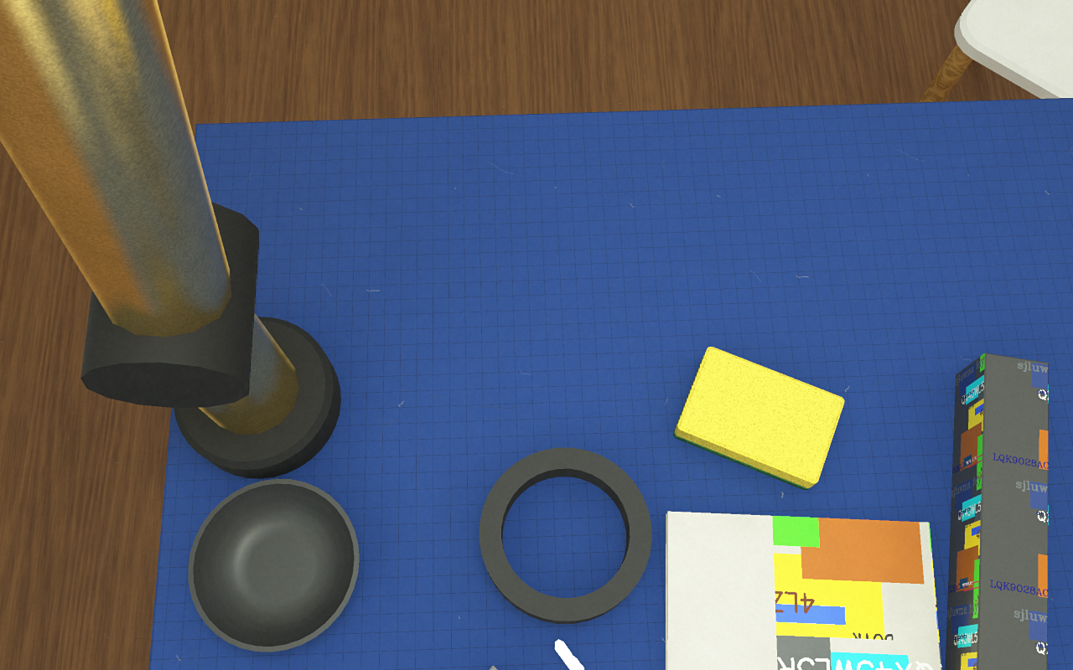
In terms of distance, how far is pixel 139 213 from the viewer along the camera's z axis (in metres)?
0.342

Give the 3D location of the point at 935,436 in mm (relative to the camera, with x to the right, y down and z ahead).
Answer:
(253, 65, 649)

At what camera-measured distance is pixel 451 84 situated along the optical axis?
1784 mm

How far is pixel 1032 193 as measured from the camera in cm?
70.6

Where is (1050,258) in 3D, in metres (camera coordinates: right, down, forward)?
(0.347, -0.052, 0.690)

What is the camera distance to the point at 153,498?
1542 millimetres

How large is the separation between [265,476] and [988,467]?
0.432 m

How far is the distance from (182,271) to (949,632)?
47.7 centimetres

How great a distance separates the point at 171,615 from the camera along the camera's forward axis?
0.612 metres

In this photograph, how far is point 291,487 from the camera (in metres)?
0.614

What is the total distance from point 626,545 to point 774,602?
0.303ft

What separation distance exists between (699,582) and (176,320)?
34.1cm

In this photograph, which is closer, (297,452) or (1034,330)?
(297,452)

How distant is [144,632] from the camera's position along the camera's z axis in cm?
147.7

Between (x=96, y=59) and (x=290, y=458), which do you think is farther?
(x=290, y=458)

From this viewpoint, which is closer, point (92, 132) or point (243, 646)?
point (92, 132)

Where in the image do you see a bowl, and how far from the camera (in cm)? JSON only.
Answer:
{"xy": [273, 565], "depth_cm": 61.7}

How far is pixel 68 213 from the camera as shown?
13.20 inches

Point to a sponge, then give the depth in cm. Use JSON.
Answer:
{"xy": [759, 419], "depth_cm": 62.7}
